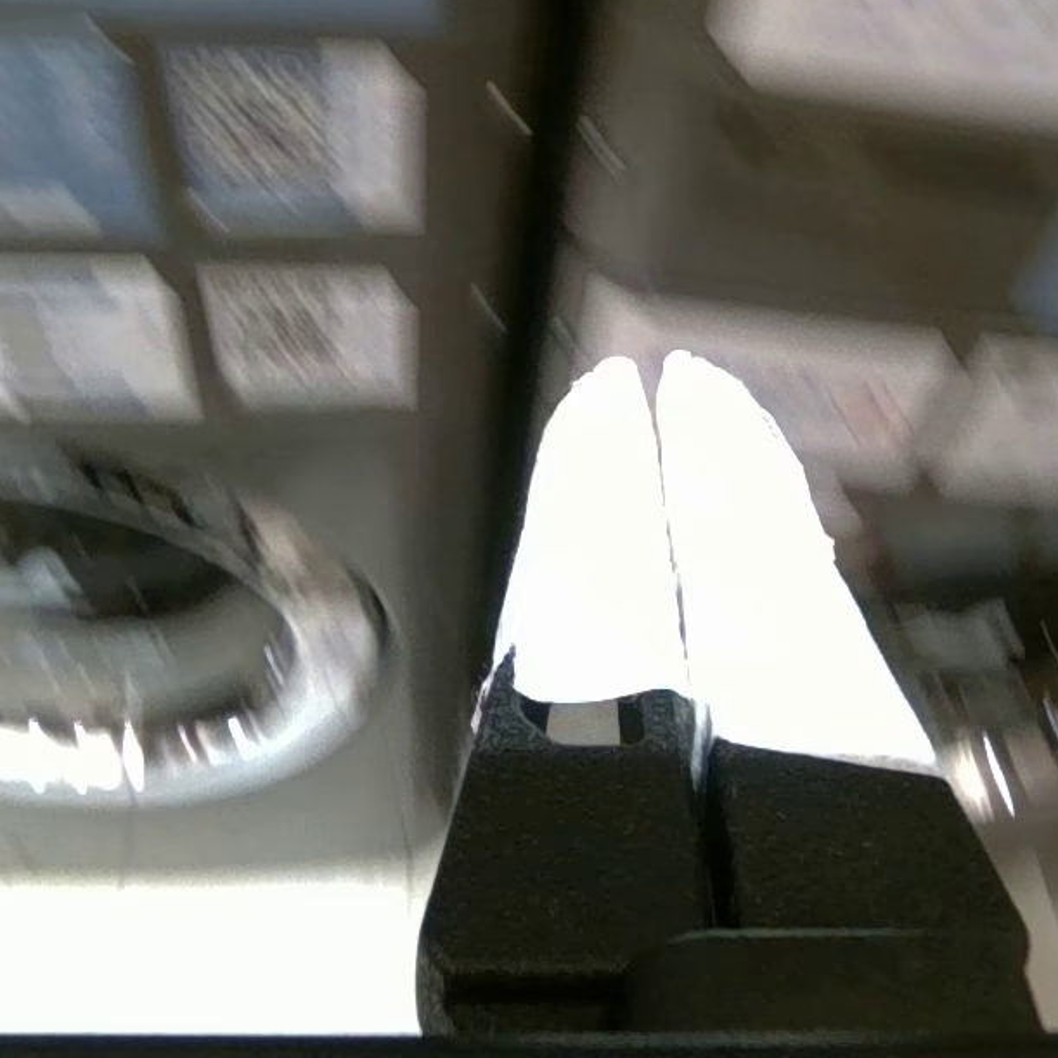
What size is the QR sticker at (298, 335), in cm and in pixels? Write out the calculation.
Real size ~ 11.0 cm
Endpoints: (209, 334), (413, 337)
Apparent size = sqrt((413 - 209)**2 + (337 - 334)**2) = 204 px
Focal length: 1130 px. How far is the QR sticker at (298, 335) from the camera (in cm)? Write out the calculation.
Depth = focal length * real size / apparent size = 1130 * 11.0 / 204 = 60.9 cm
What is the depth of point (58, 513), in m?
0.755
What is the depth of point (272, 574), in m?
0.817
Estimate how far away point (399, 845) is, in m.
1.273
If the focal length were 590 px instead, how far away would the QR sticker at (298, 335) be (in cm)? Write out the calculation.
Depth = focal length * real size / apparent size = 590 * 11.0 / 204 = 31.8 cm
